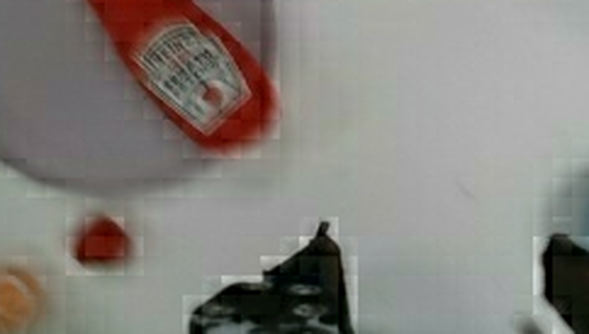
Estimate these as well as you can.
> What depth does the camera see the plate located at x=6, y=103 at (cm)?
55 cm
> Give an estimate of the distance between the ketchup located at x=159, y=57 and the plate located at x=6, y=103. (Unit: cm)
12 cm
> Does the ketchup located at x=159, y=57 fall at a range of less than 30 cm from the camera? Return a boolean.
false
